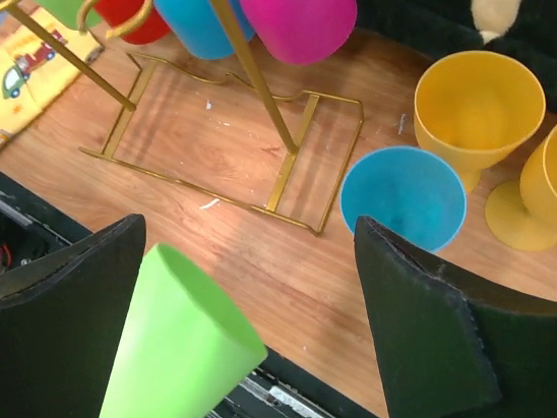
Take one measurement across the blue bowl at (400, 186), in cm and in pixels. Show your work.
Actual span ≈ 8.5 cm
Edge pixels: (344, 180), (466, 210)
Span in pixels = √((466 − 344)² + (210 − 180)²) = 126 px
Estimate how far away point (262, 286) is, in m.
0.453
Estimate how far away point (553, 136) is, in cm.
26.9
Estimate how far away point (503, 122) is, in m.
0.323
